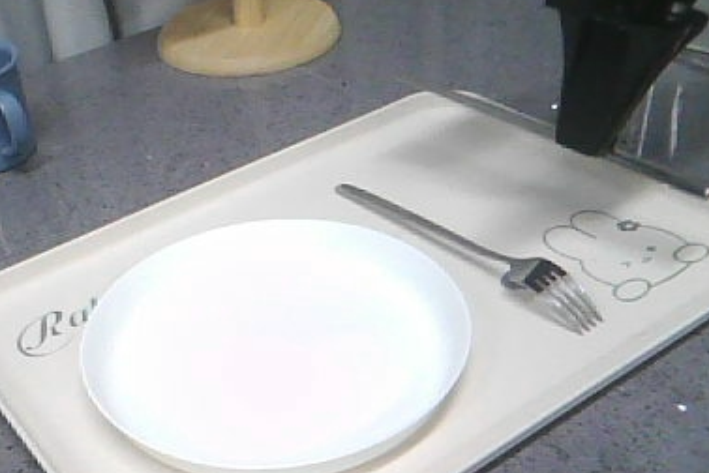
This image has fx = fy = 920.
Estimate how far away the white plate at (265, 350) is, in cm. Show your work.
Real size ≈ 18.0 cm
Edge pixels: (81, 350), (467, 350)
Apparent size = 467 − 81 = 386 px
Distance = focal length × real size ÷ apparent size = 920 × 18.0 ÷ 386 = 42.9 cm
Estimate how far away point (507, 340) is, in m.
0.441
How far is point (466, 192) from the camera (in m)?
0.546
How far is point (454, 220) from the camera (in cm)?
52.5
